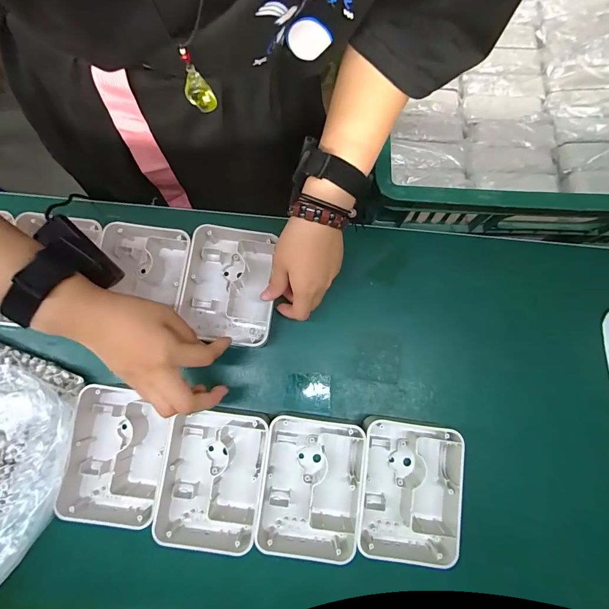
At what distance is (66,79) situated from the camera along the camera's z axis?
303mm

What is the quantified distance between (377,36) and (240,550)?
45.8 centimetres

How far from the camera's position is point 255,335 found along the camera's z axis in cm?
40.7

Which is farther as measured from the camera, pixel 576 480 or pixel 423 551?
pixel 576 480

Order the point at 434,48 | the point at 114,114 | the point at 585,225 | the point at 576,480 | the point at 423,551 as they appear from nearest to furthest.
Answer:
1. the point at 434,48
2. the point at 114,114
3. the point at 423,551
4. the point at 576,480
5. the point at 585,225

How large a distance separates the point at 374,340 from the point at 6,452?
40.2cm

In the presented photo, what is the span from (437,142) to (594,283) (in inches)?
10.77

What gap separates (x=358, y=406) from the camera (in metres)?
0.406

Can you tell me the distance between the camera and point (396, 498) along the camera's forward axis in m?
0.375

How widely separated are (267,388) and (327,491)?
0.126 m

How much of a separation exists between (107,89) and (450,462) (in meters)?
0.472

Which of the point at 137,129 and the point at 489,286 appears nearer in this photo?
the point at 137,129

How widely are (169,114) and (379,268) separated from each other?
27.4 cm

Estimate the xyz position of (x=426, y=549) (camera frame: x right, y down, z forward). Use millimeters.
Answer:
(124, 250, 362)

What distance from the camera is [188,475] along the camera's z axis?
14.92 inches

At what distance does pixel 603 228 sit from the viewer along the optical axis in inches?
17.99

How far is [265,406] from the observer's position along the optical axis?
40.3 cm

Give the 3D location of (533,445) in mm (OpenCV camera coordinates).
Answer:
(275, 169, 425)

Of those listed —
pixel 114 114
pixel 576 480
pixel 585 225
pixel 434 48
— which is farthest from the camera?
pixel 585 225

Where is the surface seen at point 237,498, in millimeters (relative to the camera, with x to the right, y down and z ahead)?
(-71, 205, 375)

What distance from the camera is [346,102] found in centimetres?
29.8

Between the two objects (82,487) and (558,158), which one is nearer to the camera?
(82,487)

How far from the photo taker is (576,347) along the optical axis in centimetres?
42.3
